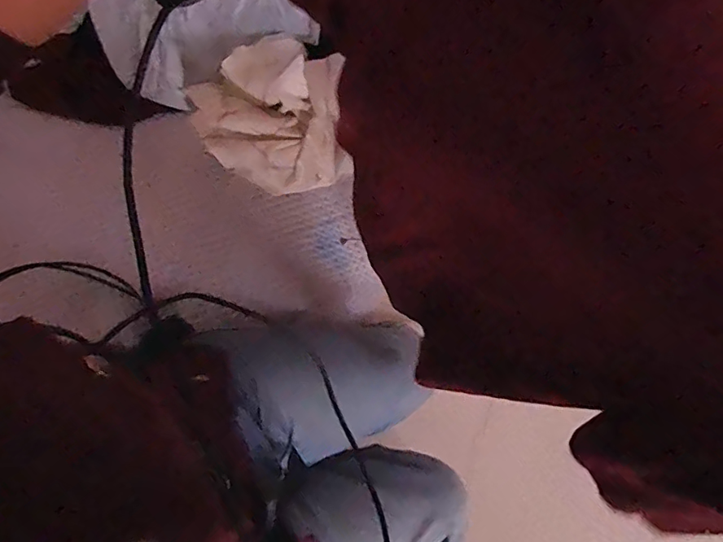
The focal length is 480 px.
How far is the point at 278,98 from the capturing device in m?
0.622

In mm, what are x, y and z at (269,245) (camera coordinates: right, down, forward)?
(-131, -37, 670)

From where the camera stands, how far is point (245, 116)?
634mm

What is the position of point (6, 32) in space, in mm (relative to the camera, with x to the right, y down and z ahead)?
(-194, -130, 246)

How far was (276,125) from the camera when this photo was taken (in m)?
0.632

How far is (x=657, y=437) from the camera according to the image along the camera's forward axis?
13.44 inches

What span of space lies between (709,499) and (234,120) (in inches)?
23.47

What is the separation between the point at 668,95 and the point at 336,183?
1.586 feet

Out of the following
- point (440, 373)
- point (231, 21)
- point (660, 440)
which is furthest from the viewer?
point (231, 21)

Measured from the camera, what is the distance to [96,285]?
2.033 feet

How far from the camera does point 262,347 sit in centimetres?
57.8

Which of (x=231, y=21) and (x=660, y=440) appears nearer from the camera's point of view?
(x=660, y=440)

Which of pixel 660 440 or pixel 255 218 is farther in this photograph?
pixel 255 218

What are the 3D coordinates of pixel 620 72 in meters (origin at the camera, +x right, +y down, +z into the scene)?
(0.124, -0.096, 0.237)

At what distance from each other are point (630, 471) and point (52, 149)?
71.5 cm

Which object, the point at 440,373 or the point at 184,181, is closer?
the point at 440,373

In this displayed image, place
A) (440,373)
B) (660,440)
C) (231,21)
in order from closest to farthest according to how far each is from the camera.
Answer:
(660,440) → (440,373) → (231,21)

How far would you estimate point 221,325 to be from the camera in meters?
0.581

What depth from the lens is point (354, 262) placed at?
2.273ft

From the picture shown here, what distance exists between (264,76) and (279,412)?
16.55 inches

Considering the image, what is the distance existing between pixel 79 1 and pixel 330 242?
454 millimetres

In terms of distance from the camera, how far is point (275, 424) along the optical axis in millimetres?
542

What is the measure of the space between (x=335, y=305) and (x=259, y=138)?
0.252 meters
